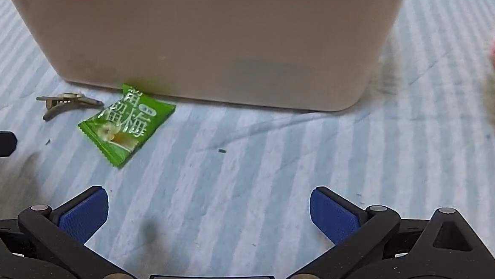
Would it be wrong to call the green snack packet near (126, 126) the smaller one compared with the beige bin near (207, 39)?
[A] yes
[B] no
B
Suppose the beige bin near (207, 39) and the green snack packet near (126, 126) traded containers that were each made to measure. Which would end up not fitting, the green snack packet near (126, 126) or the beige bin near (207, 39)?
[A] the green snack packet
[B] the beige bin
B
